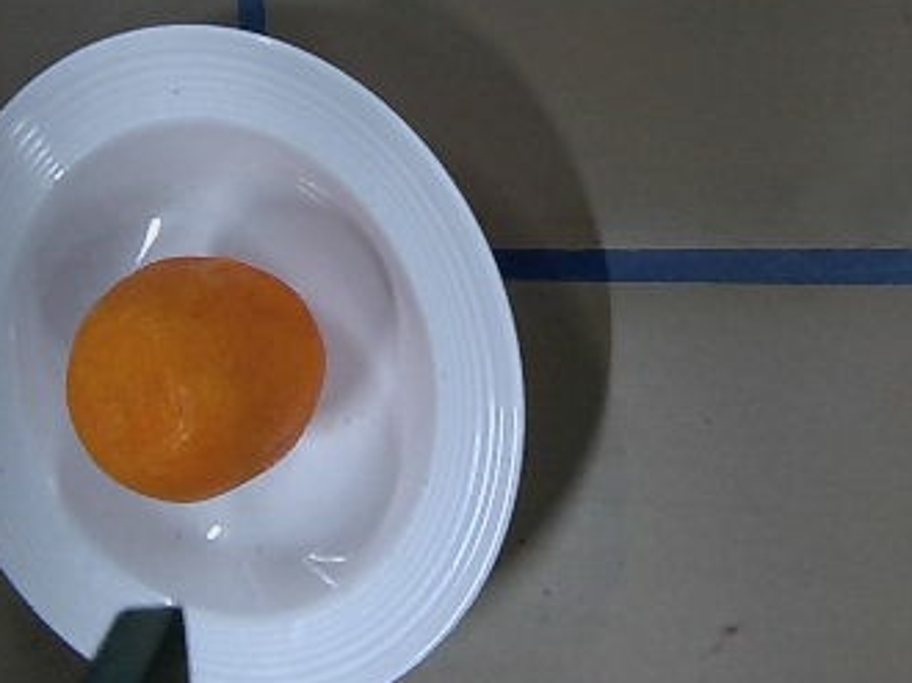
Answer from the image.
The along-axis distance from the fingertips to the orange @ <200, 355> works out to 20.3 cm.
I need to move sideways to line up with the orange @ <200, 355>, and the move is 9.1 cm left.
